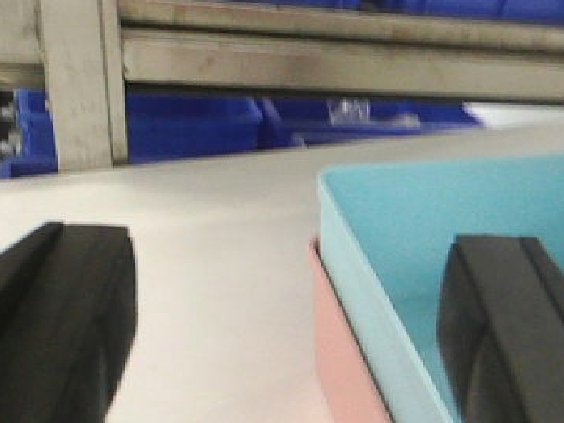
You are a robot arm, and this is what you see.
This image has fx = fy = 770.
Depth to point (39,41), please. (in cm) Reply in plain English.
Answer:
Point (39,41) is at a depth of 68.1 cm.
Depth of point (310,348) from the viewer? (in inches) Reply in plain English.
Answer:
In this image, the depth of point (310,348) is roughly 21.6 in.
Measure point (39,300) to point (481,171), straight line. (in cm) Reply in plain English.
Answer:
Point (481,171) lies at a distance from point (39,300) of about 40.2 cm.
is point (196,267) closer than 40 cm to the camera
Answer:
no
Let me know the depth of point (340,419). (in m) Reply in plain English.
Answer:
The camera is separated from point (340,419) by 0.464 m.
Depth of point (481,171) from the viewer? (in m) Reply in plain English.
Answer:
The camera is separated from point (481,171) by 0.470 m.
